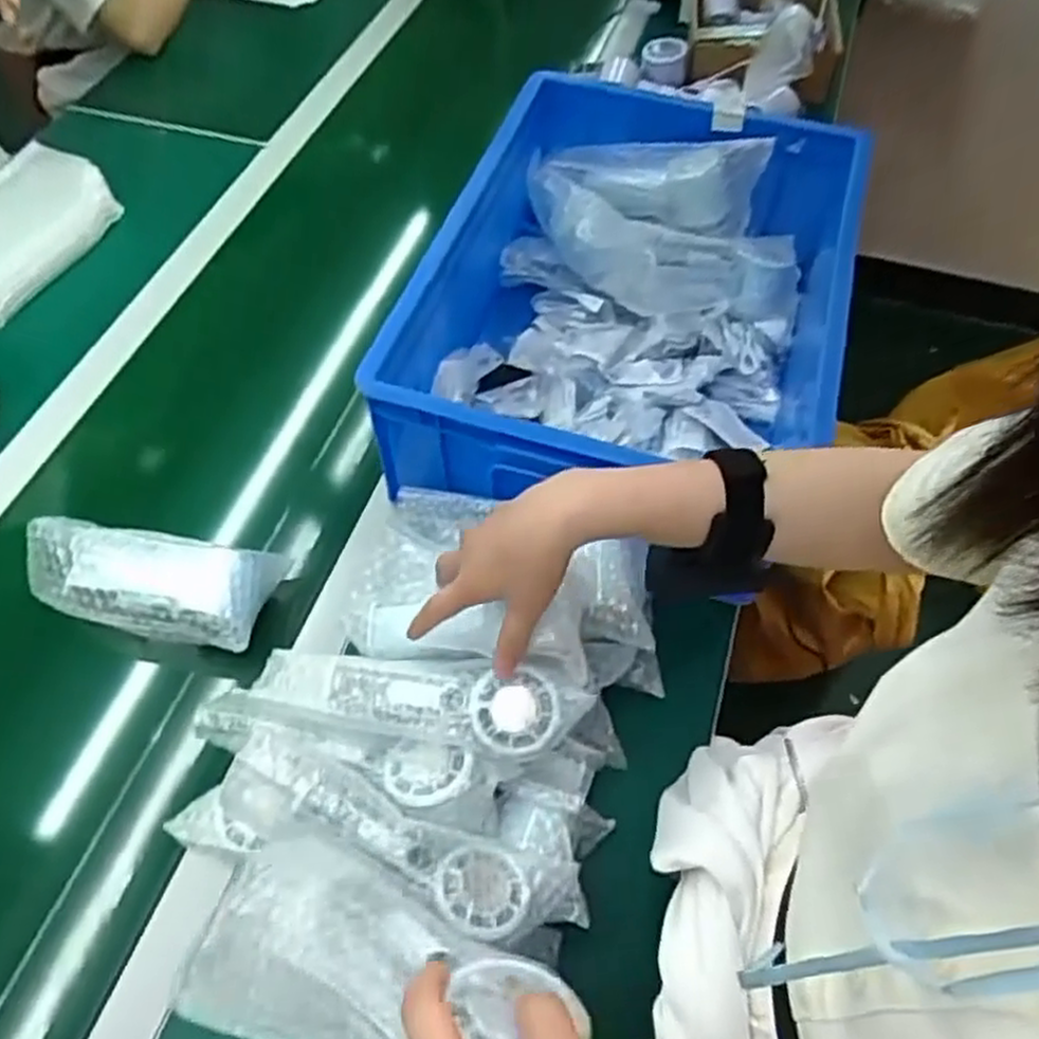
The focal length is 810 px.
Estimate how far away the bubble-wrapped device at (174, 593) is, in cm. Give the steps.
Endpoints: (27, 531), (285, 578)
Physical size ≈ 21.3 cm
Size in the image = √((285 − 27)² + (578 − 531)²) = 262 px
Distance = focal length × physical size / size in the image = 810 × 21.3 / 262 = 65.9 cm
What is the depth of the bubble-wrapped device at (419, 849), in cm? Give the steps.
Endpoints: (232, 763), (575, 923)
Physical size ≈ 22.2 cm
Size in the image = √((575 − 232)² + (923 − 763)²) = 378 px
Distance = focal length × physical size / size in the image = 810 × 22.2 / 378 = 47.6 cm
